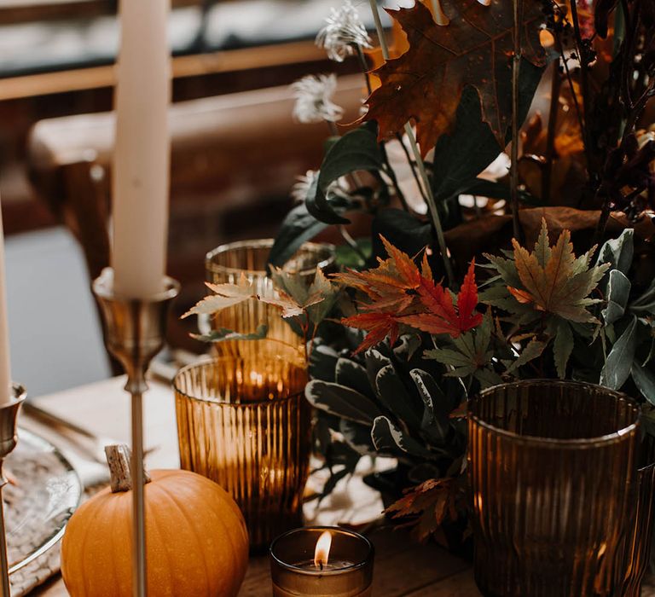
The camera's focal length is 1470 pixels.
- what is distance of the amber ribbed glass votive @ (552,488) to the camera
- From the viewpoint of this photo, the amber ribbed glass votive @ (552,488) is 0.644 m away.
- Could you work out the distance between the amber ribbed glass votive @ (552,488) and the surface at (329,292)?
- The actual distance between the amber ribbed glass votive @ (552,488) and the surface at (329,292) is close to 0.180 m.
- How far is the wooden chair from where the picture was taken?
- From the viewpoint of this photo, the wooden chair is 1.628 m away.
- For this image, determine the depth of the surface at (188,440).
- The photo places the surface at (188,440) at a depth of 0.786 m.
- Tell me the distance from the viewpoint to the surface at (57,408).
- The photo places the surface at (57,408) at a depth of 1.017 m.
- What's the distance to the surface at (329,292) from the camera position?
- The surface at (329,292) is at a depth of 0.769 m.
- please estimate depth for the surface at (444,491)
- The distance from the camera to the surface at (444,491) is 0.738 m.
